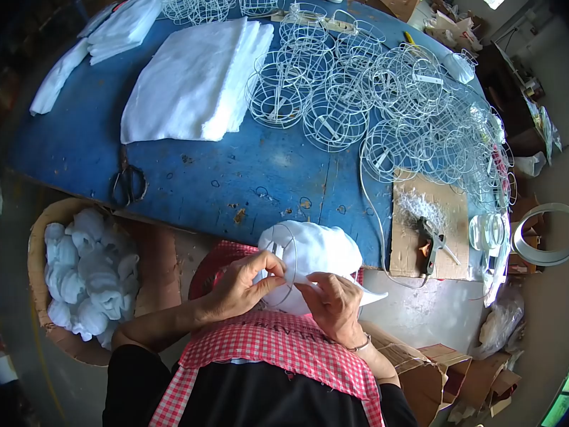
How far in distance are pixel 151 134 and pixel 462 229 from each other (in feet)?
2.736

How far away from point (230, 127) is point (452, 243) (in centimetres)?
64.2

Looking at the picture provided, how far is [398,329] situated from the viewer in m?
1.078

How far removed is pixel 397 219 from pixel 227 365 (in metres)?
0.453

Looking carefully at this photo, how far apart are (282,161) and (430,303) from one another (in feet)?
4.448

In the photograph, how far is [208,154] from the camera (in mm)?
438

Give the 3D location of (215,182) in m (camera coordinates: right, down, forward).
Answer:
(-0.142, -0.063, 0.430)

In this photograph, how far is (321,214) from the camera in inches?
17.64

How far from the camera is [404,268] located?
0.440 meters

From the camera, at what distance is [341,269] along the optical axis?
0.310 meters

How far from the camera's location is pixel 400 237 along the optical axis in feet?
1.491

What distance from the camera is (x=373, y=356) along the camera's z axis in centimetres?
28.4

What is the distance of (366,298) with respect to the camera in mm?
357

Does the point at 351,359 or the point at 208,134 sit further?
the point at 208,134

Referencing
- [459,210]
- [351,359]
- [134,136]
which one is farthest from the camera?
[459,210]

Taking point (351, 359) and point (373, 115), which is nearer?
point (351, 359)

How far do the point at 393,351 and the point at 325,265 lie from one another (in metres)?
0.617

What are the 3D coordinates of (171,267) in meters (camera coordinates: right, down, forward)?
(-0.536, 0.253, 0.917)

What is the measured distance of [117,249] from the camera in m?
0.669

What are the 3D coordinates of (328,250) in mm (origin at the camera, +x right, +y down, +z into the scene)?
(61, 52, 301)

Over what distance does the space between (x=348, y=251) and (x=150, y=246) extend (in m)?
0.723

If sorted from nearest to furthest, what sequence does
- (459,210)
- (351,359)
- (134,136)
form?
(351,359)
(134,136)
(459,210)

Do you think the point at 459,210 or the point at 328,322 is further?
the point at 459,210
